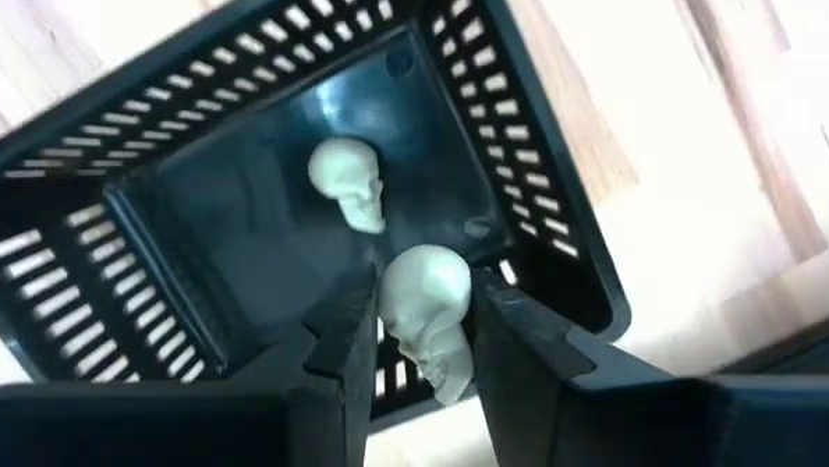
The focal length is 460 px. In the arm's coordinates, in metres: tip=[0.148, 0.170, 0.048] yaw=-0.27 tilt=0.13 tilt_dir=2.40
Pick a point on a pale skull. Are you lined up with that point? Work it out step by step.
Pale skull: pixel (427, 307)
Where the gripper would land: (432, 292)
Gap right in the image: about -0.001 m
Gap up in the image: about 0.002 m
Image right, in the arm's axes = (cos(yaw), sin(yaw)) = (cos(-0.27), sin(-0.27)) = (0.964, -0.267)
Image up, in the arm's axes = (-sin(yaw), cos(yaw)) = (0.267, 0.964)
Move = gap right * image right + gap up * image up = -0.001 * (0.964, -0.267) + 0.002 * (0.267, 0.964) = (0.000, 0.002) m
Goal = tip + move = (0.148, 0.170) + (0.000, 0.002) = (0.148, 0.172) m
Length of the move = sqrt(0.000^2 + 0.002^2) = 0.002 m
Lined up (within 0.02 m)? 0.002 < 0.02, so yes
